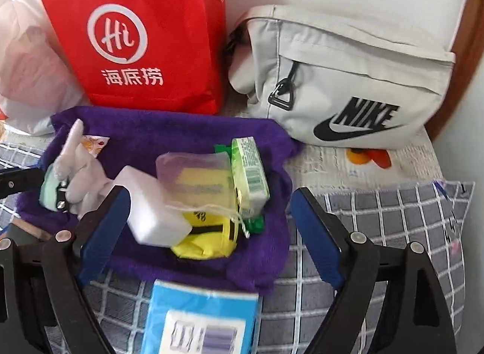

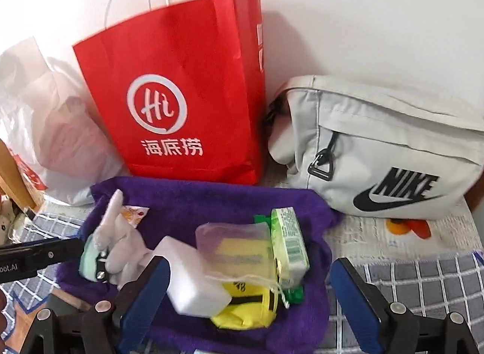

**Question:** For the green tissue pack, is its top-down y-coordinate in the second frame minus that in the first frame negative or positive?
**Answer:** Positive.

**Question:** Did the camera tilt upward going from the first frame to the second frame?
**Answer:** Yes.

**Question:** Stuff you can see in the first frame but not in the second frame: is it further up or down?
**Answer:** Down.

